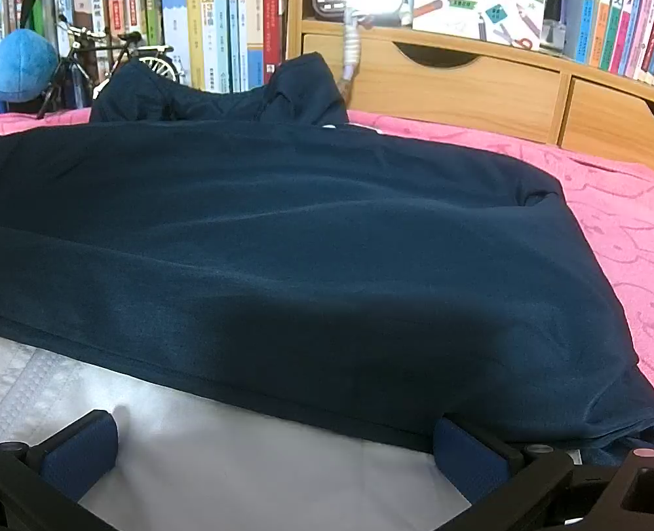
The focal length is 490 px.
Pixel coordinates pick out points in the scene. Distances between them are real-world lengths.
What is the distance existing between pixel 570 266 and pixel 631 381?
5.3 cm

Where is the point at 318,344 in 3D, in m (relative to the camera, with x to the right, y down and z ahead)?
(-0.002, 0.022, 0.138)

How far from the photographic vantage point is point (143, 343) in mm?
148

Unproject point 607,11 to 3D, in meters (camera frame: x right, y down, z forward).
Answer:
(0.260, -0.235, 0.352)

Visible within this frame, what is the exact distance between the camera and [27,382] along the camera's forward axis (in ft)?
0.474

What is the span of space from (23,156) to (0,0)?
0.919 feet

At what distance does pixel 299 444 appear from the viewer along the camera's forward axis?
0.136 meters

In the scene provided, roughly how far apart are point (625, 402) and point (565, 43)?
14.89 inches

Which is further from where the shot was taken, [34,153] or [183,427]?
[34,153]

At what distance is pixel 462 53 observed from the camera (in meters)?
0.380

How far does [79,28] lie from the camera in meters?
0.409

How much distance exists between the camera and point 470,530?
2.44 inches

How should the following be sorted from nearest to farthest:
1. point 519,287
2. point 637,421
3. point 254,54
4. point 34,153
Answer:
point 637,421 < point 519,287 < point 34,153 < point 254,54

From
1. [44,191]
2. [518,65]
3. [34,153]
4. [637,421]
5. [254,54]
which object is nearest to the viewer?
[637,421]

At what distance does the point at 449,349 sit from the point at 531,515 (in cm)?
7.0

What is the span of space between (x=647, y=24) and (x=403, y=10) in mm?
245

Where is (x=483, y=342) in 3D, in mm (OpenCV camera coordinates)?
(46, 22, 137)

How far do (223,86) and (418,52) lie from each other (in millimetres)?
191

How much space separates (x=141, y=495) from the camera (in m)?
0.120

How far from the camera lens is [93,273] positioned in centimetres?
15.2

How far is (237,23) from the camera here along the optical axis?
0.421m

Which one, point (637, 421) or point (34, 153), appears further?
point (34, 153)
